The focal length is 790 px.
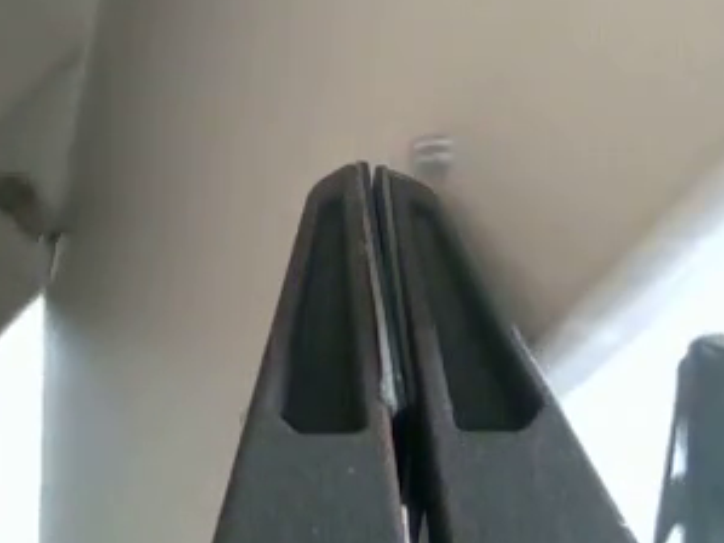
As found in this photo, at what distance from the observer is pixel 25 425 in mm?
706

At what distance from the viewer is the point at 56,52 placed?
0.501 m

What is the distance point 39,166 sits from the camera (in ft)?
1.917

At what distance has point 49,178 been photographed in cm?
59.3
